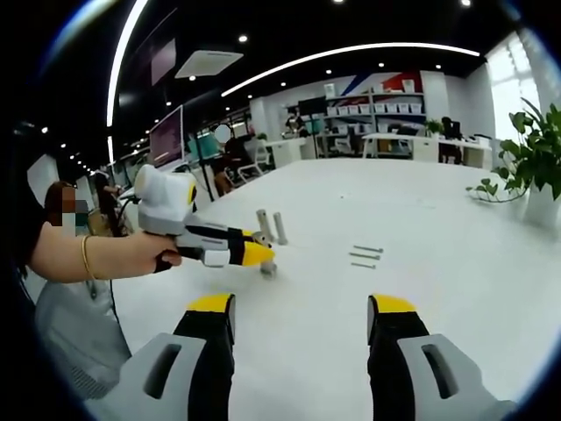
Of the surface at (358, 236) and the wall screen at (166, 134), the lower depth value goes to the surface at (358, 236).
